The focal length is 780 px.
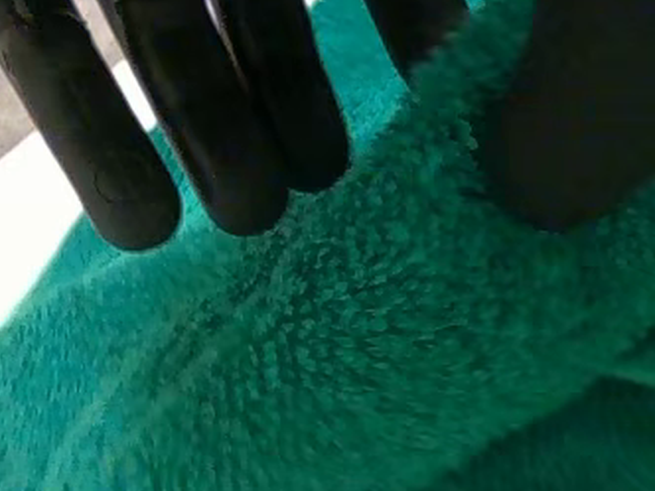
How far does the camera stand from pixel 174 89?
0.130 m

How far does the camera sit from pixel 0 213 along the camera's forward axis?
47.3cm

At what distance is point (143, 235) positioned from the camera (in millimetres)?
128

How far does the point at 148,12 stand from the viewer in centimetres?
12.9

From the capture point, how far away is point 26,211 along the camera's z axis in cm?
43.9

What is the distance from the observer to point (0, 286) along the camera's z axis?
360 millimetres

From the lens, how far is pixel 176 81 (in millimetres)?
130
